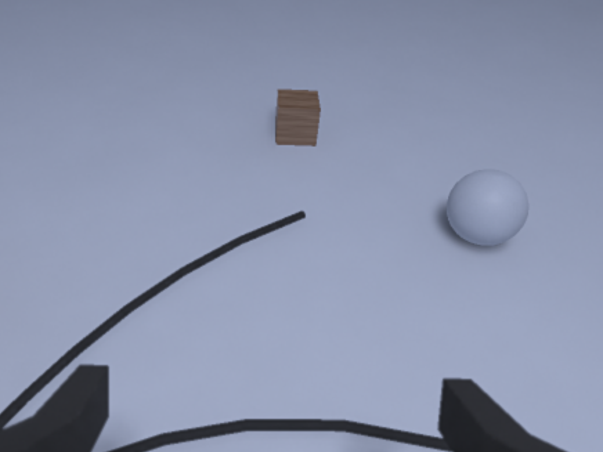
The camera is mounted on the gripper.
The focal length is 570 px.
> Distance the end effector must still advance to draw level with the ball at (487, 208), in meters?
~0.179 meters.
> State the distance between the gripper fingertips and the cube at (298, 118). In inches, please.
~11.9 inches.
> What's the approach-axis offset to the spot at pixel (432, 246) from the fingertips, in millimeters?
~202 millimeters.
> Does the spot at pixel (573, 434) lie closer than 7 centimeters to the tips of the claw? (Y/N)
N.
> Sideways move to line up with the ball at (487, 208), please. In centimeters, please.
Right: 13.0 centimeters.
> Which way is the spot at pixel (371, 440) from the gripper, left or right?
Right.
